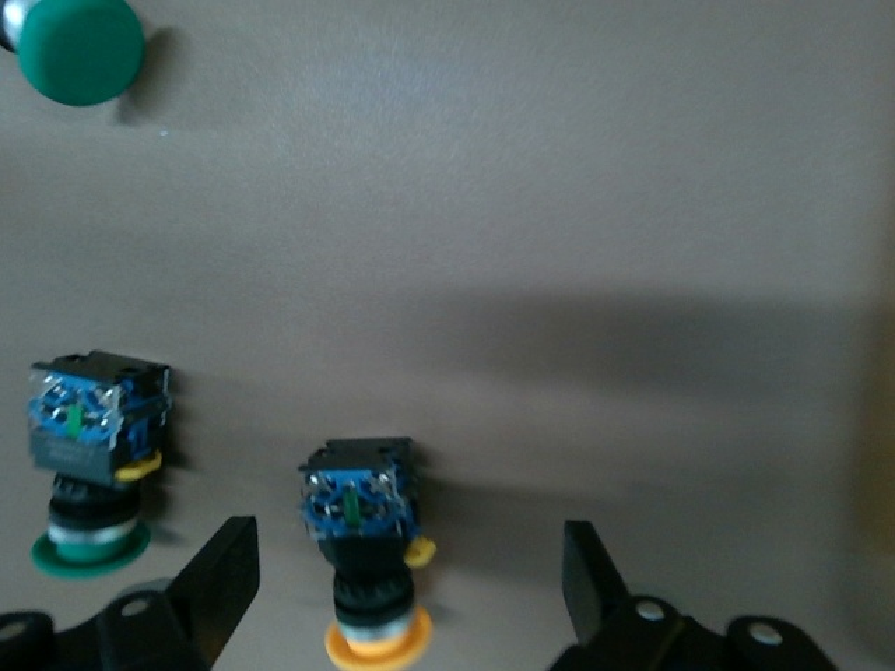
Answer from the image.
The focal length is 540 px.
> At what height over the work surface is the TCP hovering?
The tips are 1.5 inches up.
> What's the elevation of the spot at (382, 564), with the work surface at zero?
It's 1.2 inches up.
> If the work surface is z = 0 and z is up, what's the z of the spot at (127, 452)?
It's 1.0 inches up.
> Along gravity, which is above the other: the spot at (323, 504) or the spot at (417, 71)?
It's the spot at (323, 504).
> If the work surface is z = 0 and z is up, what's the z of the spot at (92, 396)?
Its height is 1.1 inches.
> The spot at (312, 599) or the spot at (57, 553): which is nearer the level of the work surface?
The spot at (312, 599) is lower.
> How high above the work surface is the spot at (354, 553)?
Its height is 1.2 inches.
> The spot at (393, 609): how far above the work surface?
It's 1.1 inches up.
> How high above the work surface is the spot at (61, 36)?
It's 1.0 inches up.
